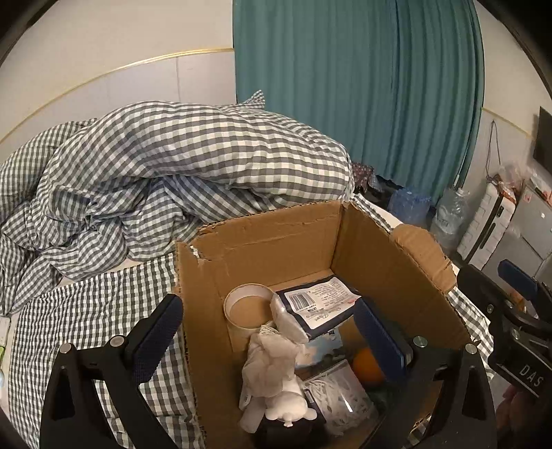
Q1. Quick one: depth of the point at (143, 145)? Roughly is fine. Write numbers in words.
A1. twenty-eight centimetres

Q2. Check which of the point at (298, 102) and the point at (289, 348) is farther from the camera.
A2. the point at (298, 102)

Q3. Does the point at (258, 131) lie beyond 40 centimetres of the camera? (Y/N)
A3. N

